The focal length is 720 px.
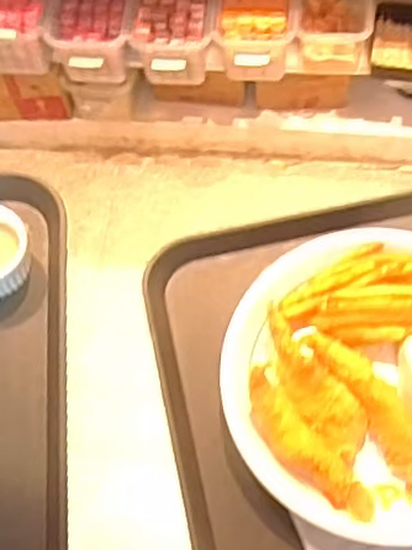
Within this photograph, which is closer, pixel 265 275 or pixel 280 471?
pixel 280 471

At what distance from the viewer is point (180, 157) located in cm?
217.3

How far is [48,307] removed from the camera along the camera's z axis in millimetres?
481

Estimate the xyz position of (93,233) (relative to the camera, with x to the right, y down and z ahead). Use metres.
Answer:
(-0.316, -0.114, 2.059)

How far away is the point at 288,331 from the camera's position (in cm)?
50.0

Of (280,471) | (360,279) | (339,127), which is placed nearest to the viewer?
(280,471)

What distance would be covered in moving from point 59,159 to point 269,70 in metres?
0.724

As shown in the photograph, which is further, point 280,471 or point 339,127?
point 339,127

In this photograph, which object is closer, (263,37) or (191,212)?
(263,37)

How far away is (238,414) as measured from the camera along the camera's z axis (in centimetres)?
47.5

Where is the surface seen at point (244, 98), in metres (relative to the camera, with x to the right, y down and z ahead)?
(0.112, -0.494, 2.033)

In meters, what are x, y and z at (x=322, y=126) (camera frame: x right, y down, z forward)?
(0.334, -0.421, 2.046)

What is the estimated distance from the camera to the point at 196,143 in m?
2.144

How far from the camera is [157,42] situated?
1.769 meters

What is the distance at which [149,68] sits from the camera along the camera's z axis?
5.930 ft

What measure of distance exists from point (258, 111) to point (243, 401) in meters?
1.669

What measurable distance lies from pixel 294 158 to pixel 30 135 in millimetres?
797

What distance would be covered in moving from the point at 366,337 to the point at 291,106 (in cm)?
161.9

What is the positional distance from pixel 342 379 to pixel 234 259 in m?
0.136

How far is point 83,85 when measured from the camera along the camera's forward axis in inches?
76.51

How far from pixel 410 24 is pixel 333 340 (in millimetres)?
1557

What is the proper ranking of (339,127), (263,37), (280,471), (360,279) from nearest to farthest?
1. (280,471)
2. (360,279)
3. (263,37)
4. (339,127)

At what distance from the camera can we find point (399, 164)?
6.790 ft
